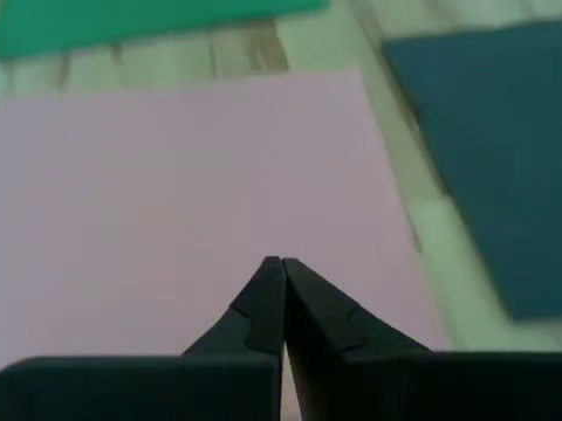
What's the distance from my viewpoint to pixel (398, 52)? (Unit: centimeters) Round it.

~31 centimeters.

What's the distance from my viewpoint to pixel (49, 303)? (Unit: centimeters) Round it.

~20 centimeters.

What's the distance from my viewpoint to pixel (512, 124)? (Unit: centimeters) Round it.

~27 centimeters.

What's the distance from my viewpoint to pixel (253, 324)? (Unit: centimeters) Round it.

~7 centimeters.

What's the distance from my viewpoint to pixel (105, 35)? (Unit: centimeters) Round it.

~32 centimeters.

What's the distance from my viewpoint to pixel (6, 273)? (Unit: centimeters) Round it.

~21 centimeters.

